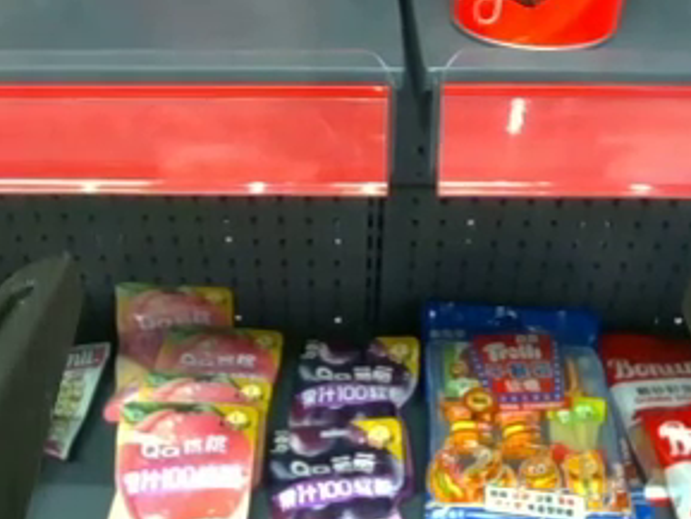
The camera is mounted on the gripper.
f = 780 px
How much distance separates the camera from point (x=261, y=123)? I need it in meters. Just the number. 0.284
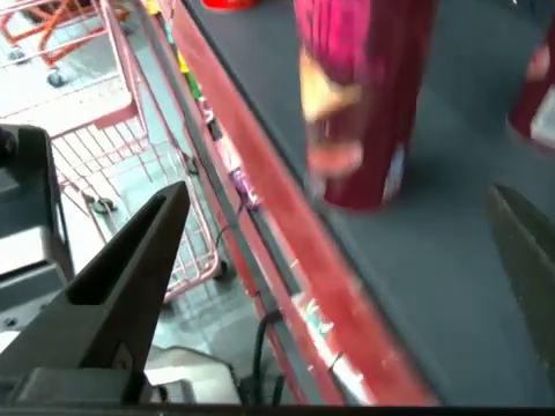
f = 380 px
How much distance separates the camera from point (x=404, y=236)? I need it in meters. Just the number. 0.225
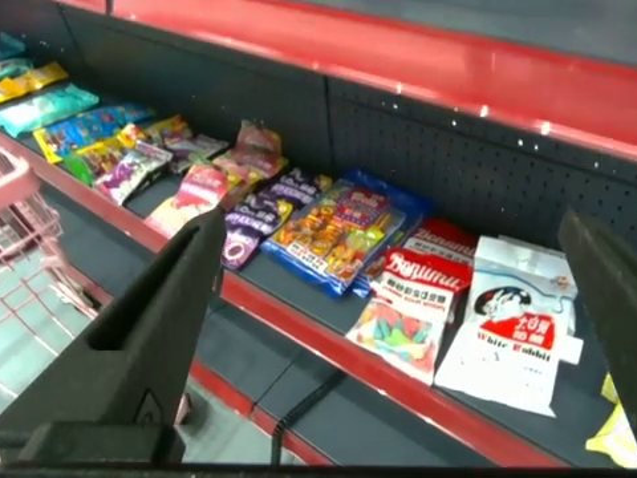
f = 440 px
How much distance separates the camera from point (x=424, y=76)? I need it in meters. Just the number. 0.263
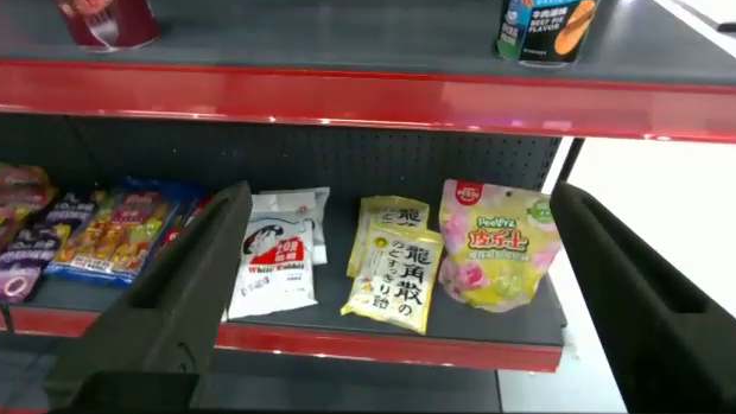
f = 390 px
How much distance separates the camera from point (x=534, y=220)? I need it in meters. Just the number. 0.518
